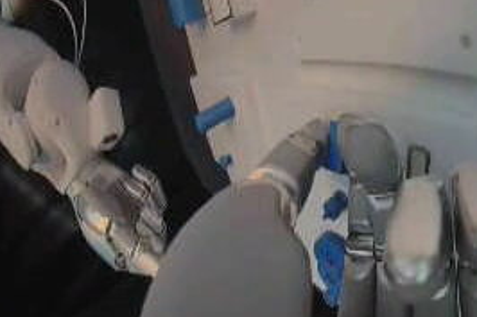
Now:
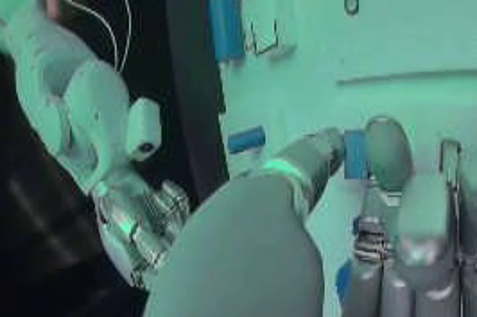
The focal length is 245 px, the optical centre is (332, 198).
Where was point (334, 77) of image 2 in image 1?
[298, 56]
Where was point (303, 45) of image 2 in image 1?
[263, 14]
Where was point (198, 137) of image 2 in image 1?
[175, 92]
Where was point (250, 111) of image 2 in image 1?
[217, 82]
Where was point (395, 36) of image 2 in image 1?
[359, 17]
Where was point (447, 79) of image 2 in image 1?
[421, 74]
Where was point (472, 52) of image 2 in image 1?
[452, 51]
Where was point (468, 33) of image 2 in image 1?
[449, 25]
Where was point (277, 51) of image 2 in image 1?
[235, 19]
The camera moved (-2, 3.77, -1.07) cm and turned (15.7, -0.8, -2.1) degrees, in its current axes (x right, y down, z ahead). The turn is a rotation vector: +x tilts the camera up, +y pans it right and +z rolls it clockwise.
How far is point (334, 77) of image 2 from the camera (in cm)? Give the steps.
In image 1: (298, 56)
Lens distortion: too large to triangulate
Depth by eye ≈ 16.6 cm
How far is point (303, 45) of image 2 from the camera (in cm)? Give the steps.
In image 1: (263, 14)
Lens distortion: too large to triangulate
Depth by eye ≈ 18.0 cm
